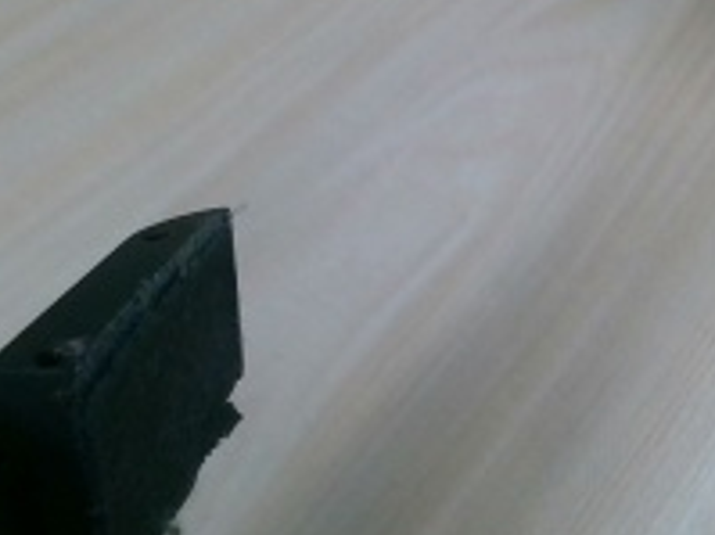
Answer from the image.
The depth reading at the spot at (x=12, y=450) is 3 inches.
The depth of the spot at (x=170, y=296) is 3 inches.
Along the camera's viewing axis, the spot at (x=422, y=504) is 7 inches out.
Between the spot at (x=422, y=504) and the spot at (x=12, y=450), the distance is 5 inches.
